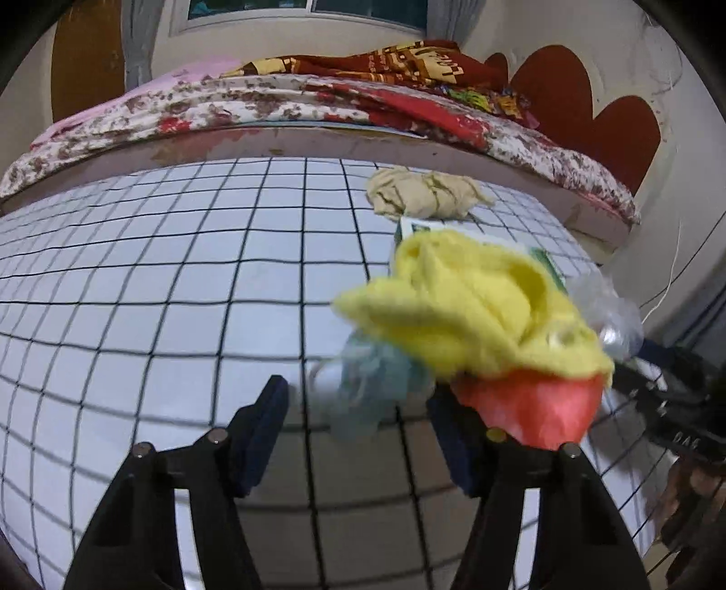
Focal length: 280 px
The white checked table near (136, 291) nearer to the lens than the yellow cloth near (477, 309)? no
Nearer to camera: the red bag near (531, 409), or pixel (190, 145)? the red bag near (531, 409)
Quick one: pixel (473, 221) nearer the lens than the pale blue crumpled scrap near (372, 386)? no
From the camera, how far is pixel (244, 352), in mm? roughly 139mm
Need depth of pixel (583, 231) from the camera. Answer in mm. roughly 570mm
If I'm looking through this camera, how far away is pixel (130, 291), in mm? roughly 150mm
